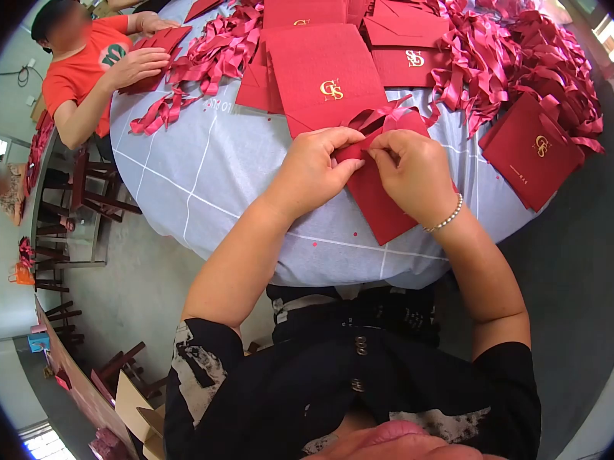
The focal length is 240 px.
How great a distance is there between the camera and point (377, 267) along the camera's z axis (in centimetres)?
30.0

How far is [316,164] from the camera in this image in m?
0.228

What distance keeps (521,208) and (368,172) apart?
27.2cm

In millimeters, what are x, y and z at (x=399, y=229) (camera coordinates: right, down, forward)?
(121, -1, 295)

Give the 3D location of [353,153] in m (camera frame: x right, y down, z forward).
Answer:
(0.055, -0.093, 0.272)

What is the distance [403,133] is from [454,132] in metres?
0.157

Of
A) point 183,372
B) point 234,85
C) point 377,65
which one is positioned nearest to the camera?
point 183,372

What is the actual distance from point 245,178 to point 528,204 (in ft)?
1.505

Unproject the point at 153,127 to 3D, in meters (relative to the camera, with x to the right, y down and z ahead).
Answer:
(-0.308, -0.203, 0.364)

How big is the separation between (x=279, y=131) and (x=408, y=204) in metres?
0.220

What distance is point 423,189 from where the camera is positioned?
0.691 ft

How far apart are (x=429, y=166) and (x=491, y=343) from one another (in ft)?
0.748

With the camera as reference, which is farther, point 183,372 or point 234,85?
point 234,85

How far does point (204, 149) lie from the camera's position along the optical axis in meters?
0.351

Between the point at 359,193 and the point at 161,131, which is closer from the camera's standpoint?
the point at 359,193

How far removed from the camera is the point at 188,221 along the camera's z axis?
1.137ft

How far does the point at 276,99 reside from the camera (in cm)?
30.9

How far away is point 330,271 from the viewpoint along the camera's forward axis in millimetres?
305

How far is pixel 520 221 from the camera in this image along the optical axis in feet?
0.864

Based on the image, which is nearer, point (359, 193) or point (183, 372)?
point (183, 372)

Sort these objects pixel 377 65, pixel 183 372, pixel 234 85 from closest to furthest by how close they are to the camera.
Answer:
pixel 183 372 → pixel 377 65 → pixel 234 85

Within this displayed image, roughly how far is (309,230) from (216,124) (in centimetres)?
24.2

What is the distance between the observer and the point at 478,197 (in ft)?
0.919
